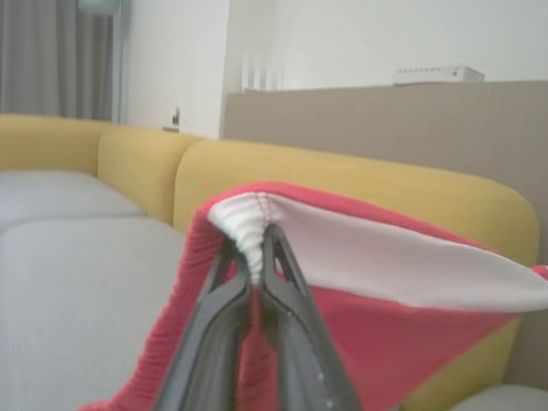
[request] Which is the more distant of the surface at <242, 69> and the surface at <410, 34>? Answer in JSON.
[reply] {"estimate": "surface at <242, 69>"}
[request] From where the camera is, is the surface at <157, 97> the more distant one compared to the surface at <504, 46>? Answer in JSON.
[reply] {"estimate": true}
[request] What distance is the surface at <92, 207> from the camera at (m)? A rough figure will do. Answer in JSON.
[reply] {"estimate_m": 1.4}
[request] Which of the surface at <320, 67> or the surface at <531, 106> is the shorter distance from the camera? Answer in JSON.
[reply] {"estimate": "surface at <531, 106>"}
[request] How long would a straight line from the surface at <531, 106> to the surface at <410, 34> be (m)? A rough figure will do. Answer in JSON.
[reply] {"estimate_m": 0.7}
[request] Find the real distance, not the image one, between the surface at <242, 69> and the surface at <320, 67>. (in m) A rough figure will do. Answer in JSON.
[reply] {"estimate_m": 0.4}
